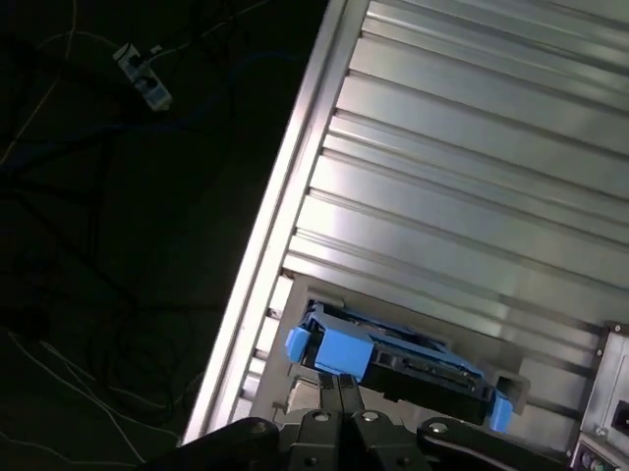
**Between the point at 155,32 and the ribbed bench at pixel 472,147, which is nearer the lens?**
The ribbed bench at pixel 472,147.

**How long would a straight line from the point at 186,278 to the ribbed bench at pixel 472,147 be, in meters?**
1.03 metres.

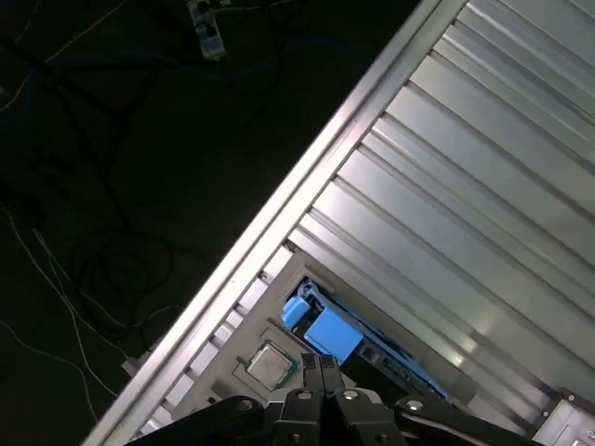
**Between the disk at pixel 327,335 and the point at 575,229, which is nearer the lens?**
The disk at pixel 327,335.

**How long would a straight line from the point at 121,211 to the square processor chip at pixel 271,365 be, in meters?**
1.05 metres.

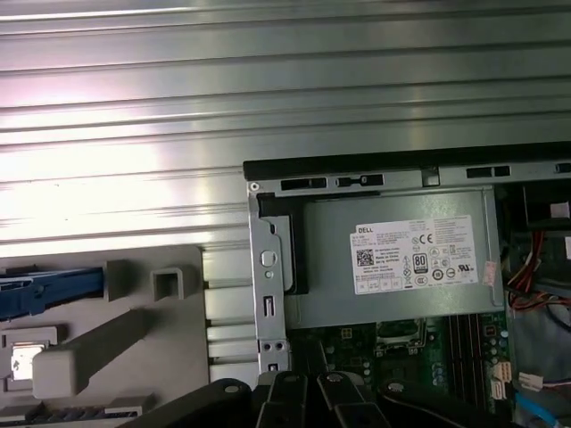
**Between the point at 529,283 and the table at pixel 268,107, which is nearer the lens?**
The point at 529,283.

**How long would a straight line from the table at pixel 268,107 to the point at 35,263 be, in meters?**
0.29 metres.

